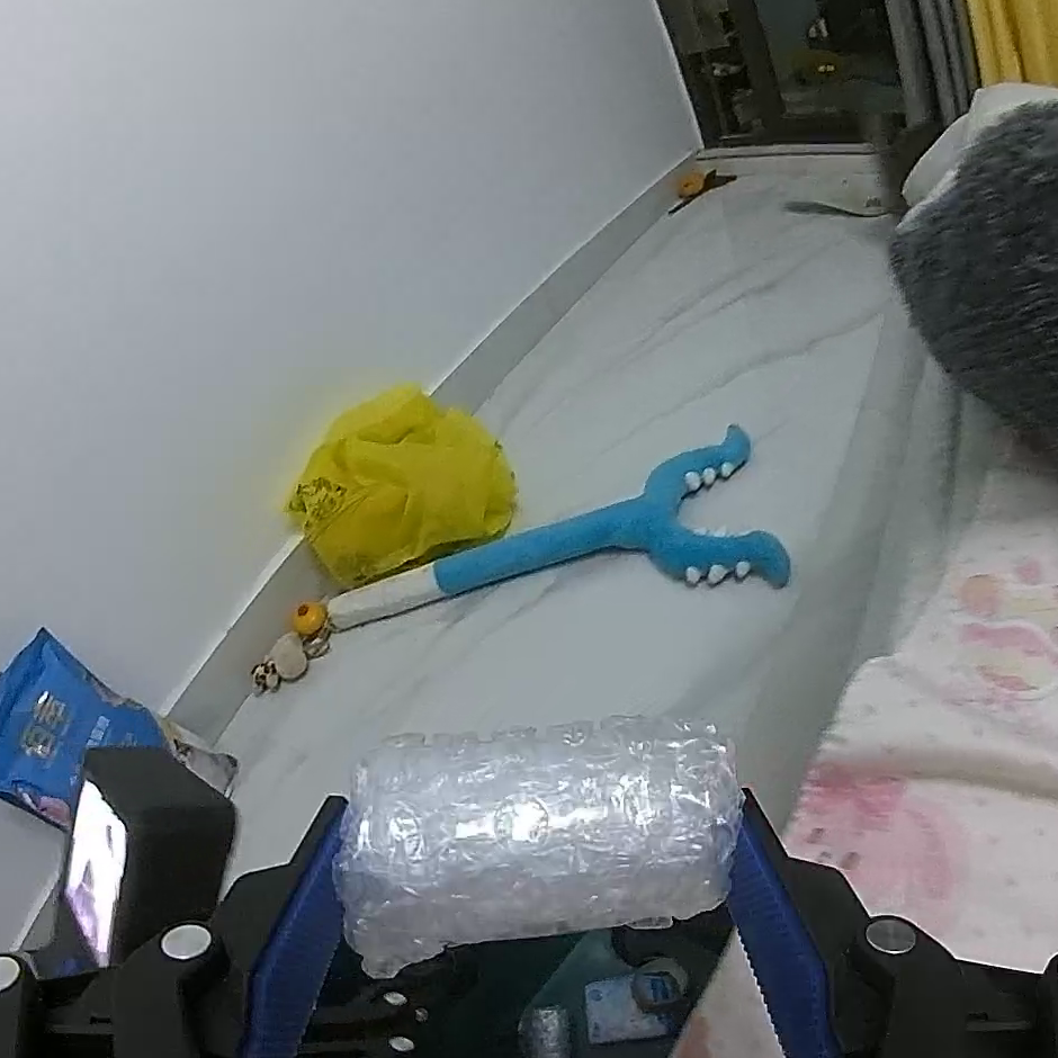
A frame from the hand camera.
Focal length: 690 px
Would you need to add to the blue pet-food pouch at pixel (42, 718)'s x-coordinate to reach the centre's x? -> yes
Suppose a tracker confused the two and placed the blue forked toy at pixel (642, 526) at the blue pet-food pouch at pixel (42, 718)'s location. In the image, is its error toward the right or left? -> left
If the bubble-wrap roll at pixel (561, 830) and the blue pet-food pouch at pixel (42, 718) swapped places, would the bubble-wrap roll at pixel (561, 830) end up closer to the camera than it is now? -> no
